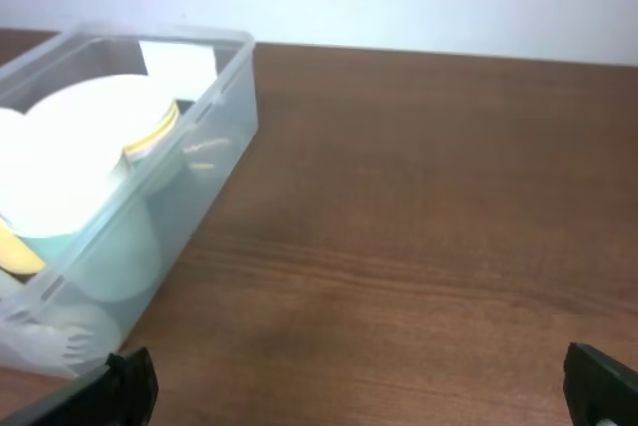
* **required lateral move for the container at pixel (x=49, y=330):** left
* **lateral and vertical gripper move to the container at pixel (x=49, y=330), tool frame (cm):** left 16.4 / down 7.4
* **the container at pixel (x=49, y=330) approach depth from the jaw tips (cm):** 10.1
